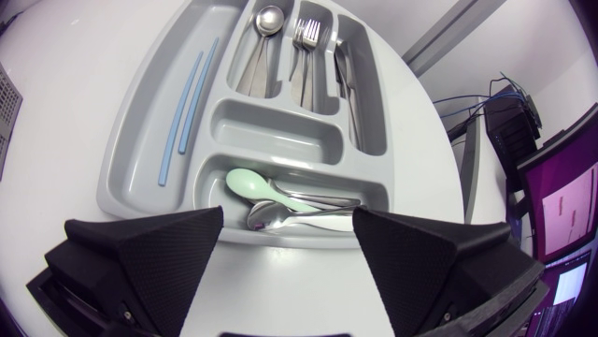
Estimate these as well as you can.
(1) What's the camera depth reading for the point at x=383, y=32?
(A) 184.0 cm (B) 326.1 cm (C) 103.8 cm (D) 58.6 cm
Solution: D
(2) what depth is the point at x=119, y=209 at
(A) 21.1 cm (B) 12.5 cm
Solution: B
(3) How far is the point at x=356, y=260 from me, looking through this camera?
(A) 21.0 cm (B) 12.6 cm
Solution: A
(4) What's the camera depth reading for the point at x=413, y=124?
(A) 15.4 cm (B) 33.7 cm
Solution: B
(5) In this image, which is closer: the point at x=201, y=222 or the point at x=236, y=304?
(A) the point at x=236, y=304 (B) the point at x=201, y=222
Solution: B
(6) What distance is the point at x=192, y=193 from the camera at?
(A) 14.9 cm (B) 23.5 cm
Solution: A
